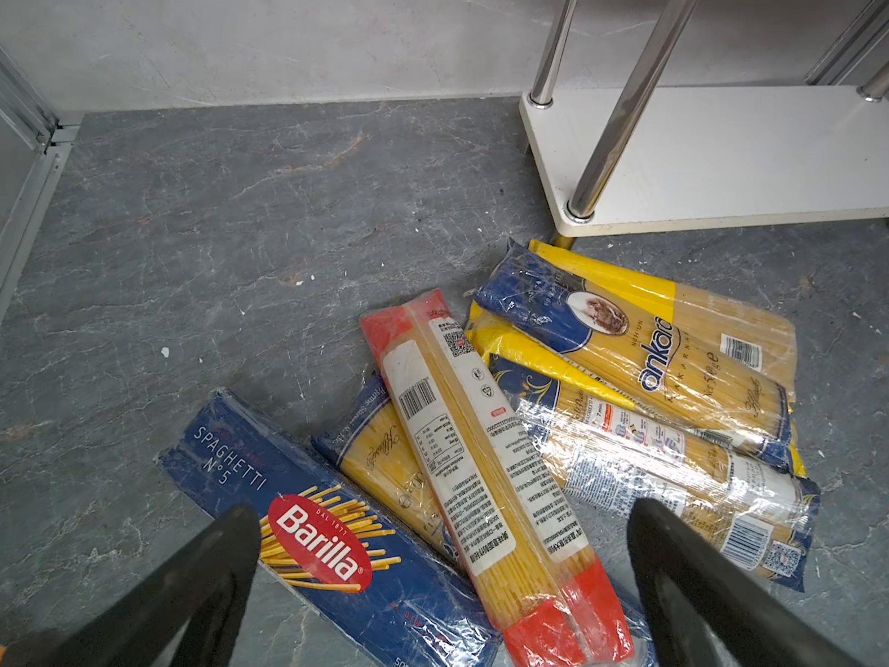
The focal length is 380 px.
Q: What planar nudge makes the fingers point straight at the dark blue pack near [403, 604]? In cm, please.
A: 2.5 cm left / 17.4 cm down.
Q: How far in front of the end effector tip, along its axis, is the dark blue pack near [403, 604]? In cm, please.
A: Approximately 7.5 cm.
